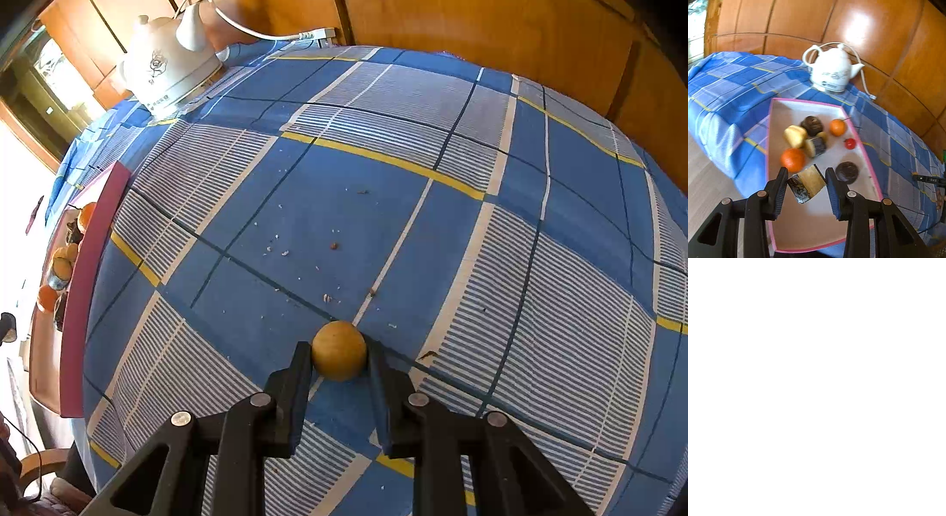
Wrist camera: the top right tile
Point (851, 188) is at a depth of 20.0 cm.
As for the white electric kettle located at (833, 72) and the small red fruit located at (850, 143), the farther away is the white electric kettle.
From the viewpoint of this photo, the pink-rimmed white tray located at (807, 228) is 13.2 cm away.
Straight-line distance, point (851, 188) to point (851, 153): 8.3 cm.
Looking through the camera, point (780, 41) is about 57.5 cm away.
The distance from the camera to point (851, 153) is 26.2 cm.
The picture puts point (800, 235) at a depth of 12.0 cm.
